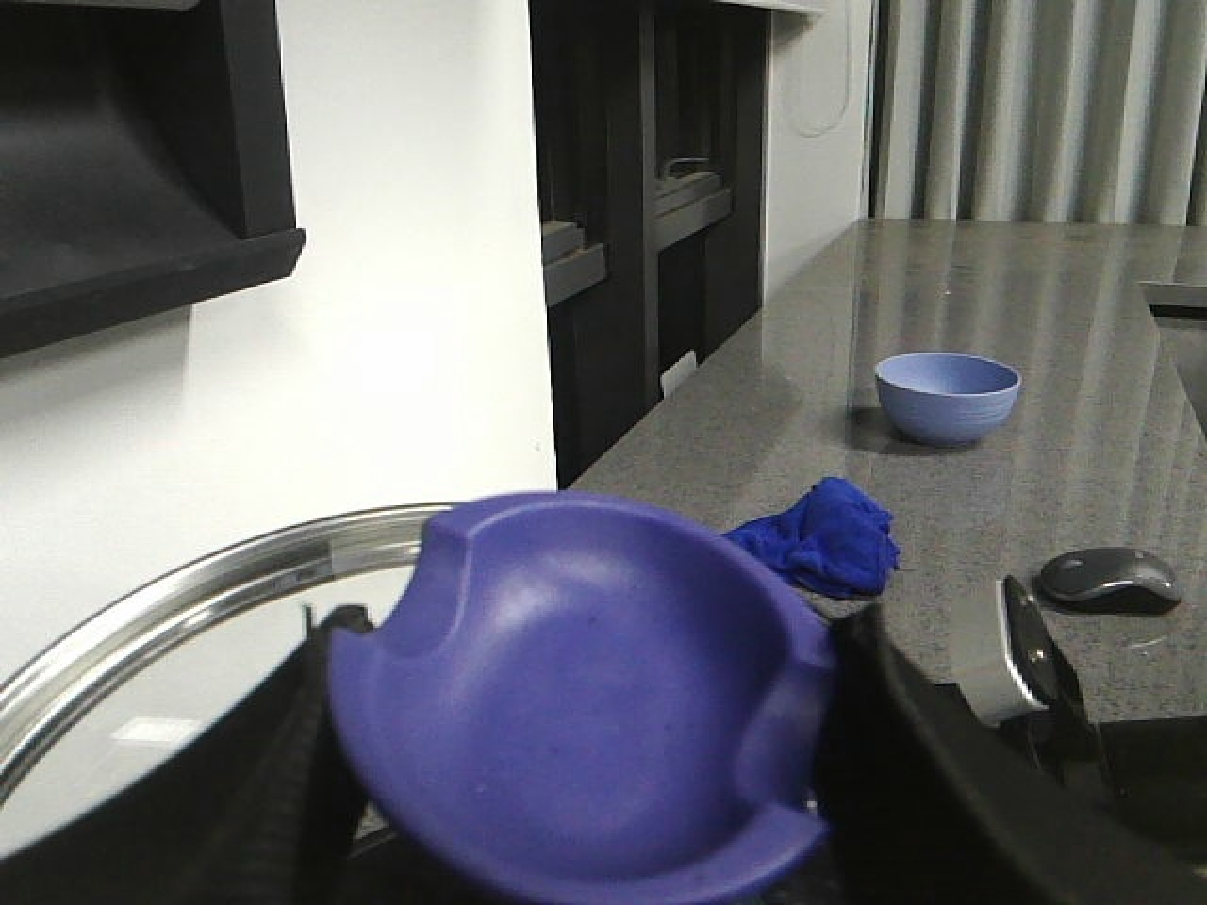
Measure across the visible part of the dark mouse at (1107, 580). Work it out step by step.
True span ≈ 5.1 cm
Edges: (1107, 547), (1107, 613)
Span in the image = 613 - 547 = 66 px
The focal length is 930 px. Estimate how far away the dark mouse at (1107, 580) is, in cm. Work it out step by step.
Distance = focal length × true span / span in the image = 930 × 5.1 / 66 = 71.9 cm
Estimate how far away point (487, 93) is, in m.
0.72
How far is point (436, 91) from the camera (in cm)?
65.9
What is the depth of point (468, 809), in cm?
10.1
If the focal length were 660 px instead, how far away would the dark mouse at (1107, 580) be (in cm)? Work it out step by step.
Distance = focal length × true span / span in the image = 660 × 5.1 / 66 = 51.0 cm
